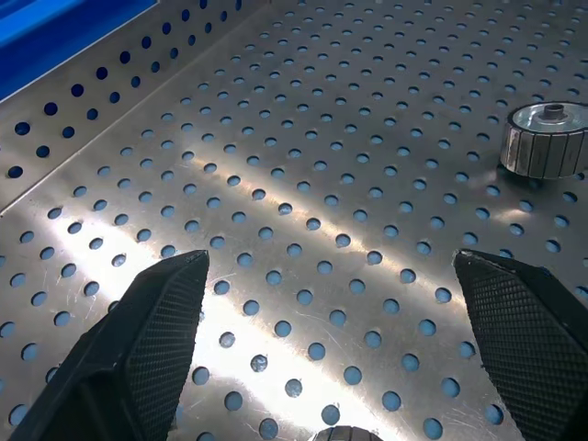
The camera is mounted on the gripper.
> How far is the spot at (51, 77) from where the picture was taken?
17.6 centimeters.
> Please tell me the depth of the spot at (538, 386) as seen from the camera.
6.8 centimeters.
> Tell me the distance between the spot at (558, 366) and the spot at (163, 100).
23.3 centimeters.
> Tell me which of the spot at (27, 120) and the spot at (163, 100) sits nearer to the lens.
The spot at (27, 120).
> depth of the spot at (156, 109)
22.5 centimeters.
